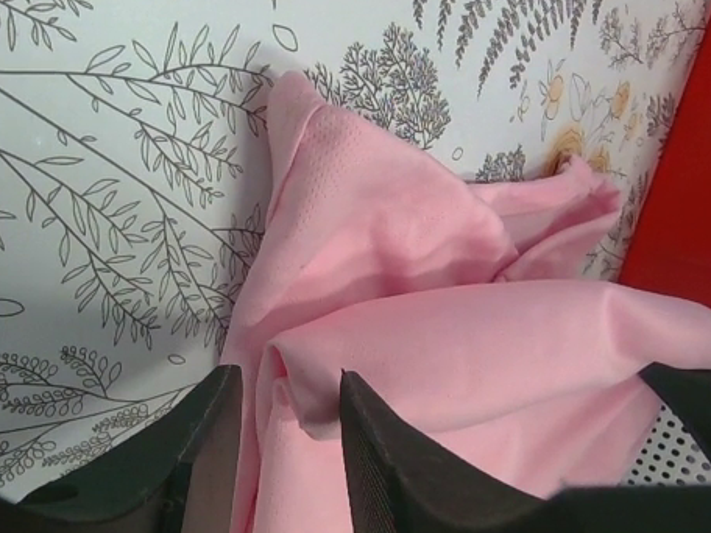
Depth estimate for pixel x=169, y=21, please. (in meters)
0.126
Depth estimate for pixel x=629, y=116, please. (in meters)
0.333
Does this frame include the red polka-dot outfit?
no
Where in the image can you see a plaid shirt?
not in the image
